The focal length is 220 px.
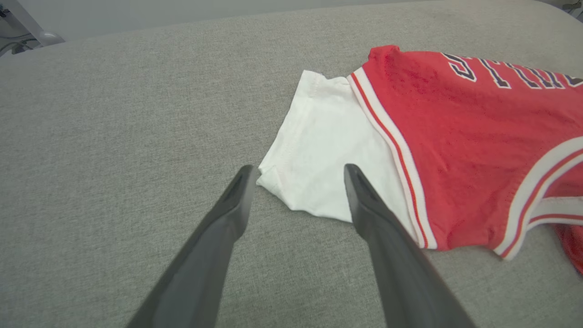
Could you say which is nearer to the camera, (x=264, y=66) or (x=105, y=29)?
(x=264, y=66)

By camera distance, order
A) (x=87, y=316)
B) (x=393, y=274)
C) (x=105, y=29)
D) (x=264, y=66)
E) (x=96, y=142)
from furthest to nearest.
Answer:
(x=105, y=29)
(x=264, y=66)
(x=96, y=142)
(x=87, y=316)
(x=393, y=274)

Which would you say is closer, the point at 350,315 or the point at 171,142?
the point at 350,315

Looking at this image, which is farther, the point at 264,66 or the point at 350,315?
the point at 264,66

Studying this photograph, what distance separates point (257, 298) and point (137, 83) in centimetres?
21.0

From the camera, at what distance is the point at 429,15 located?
312 mm

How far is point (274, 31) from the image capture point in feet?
0.850

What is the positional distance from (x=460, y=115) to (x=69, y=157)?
0.321 m

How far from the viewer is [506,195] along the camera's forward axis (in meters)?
0.155

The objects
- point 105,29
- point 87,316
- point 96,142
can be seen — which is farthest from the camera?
point 105,29

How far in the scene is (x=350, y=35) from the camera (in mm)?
265

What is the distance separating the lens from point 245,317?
12.9 cm

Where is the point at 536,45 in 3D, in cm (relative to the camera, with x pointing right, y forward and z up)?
(36.2, 30.6, 16.4)

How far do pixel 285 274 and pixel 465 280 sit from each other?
0.409 ft

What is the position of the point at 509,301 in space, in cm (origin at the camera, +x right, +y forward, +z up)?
(14.9, 14.2, -10.0)

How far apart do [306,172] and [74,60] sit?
0.875 ft

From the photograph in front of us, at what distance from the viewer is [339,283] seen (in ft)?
0.464

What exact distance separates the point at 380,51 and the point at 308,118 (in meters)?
0.098

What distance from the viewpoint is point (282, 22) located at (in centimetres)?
27.0

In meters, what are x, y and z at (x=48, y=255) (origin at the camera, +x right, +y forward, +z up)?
(-0.156, 0.133, -0.064)

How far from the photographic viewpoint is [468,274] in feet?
0.490

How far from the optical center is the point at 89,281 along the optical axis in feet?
0.424

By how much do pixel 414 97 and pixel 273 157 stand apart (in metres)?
0.135
